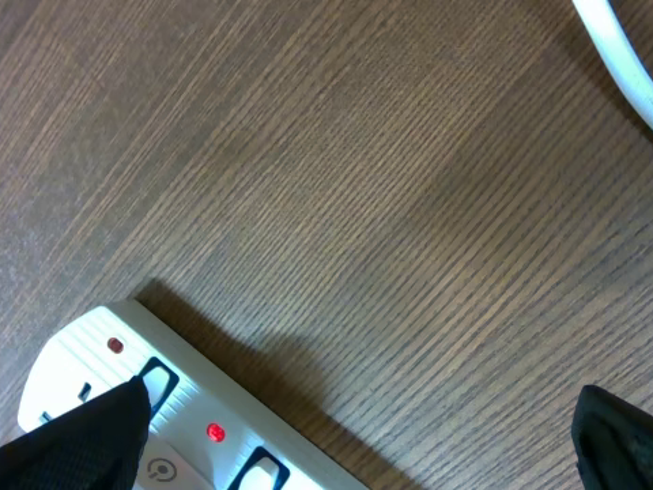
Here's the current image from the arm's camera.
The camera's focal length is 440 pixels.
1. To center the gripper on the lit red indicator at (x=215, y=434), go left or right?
Left
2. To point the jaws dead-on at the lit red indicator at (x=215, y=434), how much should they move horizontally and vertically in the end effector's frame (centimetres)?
Left 5.3 cm, then down 5.7 cm
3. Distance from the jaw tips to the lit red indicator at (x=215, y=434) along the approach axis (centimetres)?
4.3 cm
